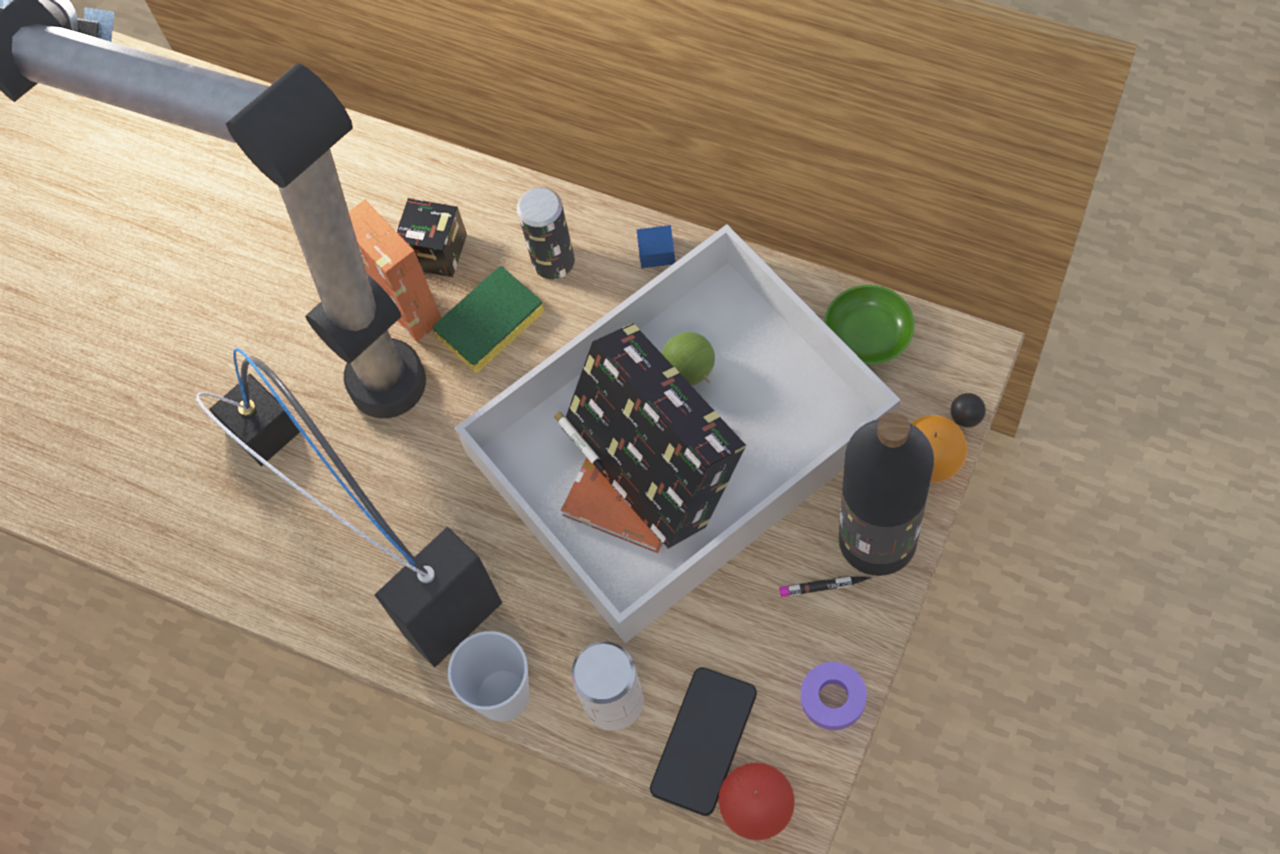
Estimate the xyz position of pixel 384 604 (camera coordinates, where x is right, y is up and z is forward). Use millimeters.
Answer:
(-263, -183, 1719)

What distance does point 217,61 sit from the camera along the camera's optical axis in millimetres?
2847

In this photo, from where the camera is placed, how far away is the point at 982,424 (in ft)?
6.284

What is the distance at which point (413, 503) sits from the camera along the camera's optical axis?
1.933m

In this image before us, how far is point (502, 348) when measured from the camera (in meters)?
1.999

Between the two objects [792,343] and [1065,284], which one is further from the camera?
[1065,284]

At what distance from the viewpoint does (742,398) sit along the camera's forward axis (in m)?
1.950

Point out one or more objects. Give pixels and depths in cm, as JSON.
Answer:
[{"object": "ball", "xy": [968, 410], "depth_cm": 188.3}, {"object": "marker", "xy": [820, 585], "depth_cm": 184.1}]

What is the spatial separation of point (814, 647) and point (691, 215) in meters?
1.002

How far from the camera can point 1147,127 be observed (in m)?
3.095

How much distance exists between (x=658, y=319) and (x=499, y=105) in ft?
2.382

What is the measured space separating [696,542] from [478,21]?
0.920 meters

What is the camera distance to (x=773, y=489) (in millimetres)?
1900

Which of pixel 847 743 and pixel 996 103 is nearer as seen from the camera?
pixel 847 743

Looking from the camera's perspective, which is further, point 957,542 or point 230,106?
point 957,542

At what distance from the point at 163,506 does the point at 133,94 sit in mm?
629

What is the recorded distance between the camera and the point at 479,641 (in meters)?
1.765

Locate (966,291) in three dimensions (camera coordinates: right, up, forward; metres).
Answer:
(0.488, 0.202, 2.495)
